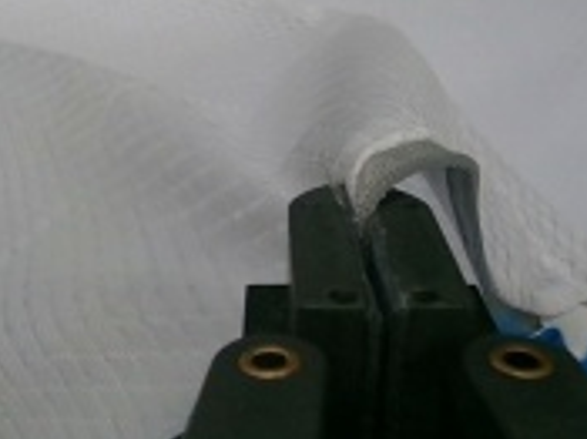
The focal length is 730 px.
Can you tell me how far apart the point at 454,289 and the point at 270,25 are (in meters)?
0.279

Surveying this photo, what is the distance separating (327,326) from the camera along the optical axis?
8.0 cm

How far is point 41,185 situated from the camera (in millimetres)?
262

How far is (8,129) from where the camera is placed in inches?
11.03

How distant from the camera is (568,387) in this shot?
0.068m

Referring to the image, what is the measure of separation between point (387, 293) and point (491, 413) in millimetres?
22

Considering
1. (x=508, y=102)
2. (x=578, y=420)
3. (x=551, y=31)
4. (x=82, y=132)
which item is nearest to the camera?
(x=578, y=420)

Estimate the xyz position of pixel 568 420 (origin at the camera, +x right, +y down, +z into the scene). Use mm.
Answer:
(24, 17, 63)

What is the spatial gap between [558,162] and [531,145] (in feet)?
0.042

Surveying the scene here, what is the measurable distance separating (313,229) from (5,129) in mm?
219

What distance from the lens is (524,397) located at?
0.066 meters

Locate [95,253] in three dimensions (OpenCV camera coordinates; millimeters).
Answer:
(-66, 11, 243)

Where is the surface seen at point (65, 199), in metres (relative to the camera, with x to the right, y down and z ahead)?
(-0.082, -0.007, 0.258)

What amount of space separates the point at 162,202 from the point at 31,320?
2.38 inches

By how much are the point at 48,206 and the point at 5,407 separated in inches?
3.02

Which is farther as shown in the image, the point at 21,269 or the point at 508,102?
the point at 508,102

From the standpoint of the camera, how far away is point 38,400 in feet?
0.683

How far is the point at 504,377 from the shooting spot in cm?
7.0

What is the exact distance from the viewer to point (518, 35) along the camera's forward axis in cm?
35.2

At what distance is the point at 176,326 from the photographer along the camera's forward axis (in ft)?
0.742

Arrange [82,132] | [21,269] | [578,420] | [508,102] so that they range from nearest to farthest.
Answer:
1. [578,420]
2. [21,269]
3. [82,132]
4. [508,102]

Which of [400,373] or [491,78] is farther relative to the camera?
[491,78]
